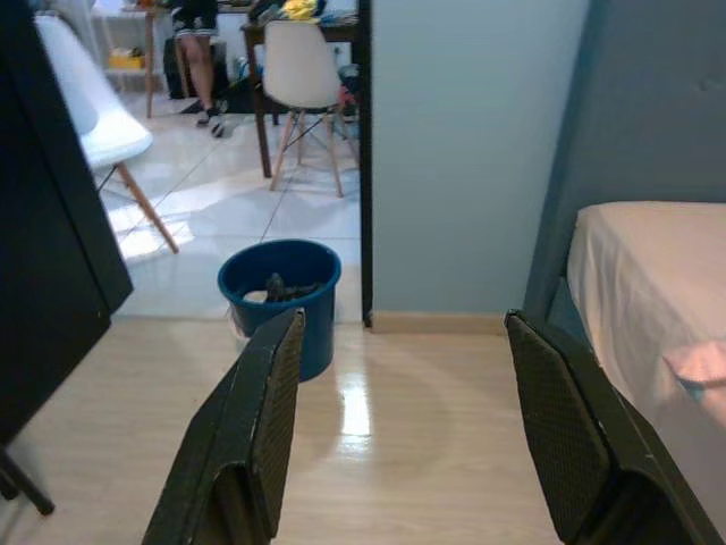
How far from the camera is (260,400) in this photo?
0.247 ft

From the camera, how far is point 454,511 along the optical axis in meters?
0.836

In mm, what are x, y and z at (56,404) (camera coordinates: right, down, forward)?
(-739, 324, 1088)

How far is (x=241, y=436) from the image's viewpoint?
2.73 inches

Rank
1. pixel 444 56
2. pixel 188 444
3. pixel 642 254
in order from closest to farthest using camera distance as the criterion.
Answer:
1. pixel 188 444
2. pixel 642 254
3. pixel 444 56

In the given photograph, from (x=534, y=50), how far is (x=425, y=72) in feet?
0.679

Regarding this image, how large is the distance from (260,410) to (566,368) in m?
0.053

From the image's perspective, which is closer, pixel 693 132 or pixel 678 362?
pixel 678 362

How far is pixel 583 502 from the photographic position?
72 mm

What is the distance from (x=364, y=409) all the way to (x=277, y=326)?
3.170 ft

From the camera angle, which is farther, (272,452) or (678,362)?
(678,362)

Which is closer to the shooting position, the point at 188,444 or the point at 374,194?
the point at 188,444

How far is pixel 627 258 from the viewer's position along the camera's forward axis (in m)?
0.744

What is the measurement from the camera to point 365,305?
3.941ft

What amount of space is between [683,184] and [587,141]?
0.220 meters

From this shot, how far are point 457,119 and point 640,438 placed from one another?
0.946m

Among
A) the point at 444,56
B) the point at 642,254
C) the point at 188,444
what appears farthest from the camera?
the point at 444,56

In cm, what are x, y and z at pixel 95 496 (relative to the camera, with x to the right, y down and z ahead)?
(-52.6, 44.3, 88.9)

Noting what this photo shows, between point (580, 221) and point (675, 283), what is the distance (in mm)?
264

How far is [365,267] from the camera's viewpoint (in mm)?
1138

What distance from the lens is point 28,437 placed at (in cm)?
101.2

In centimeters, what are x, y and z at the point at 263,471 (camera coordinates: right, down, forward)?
(-1.6, 3.1, 7.1)

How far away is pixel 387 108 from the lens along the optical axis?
3.095 ft
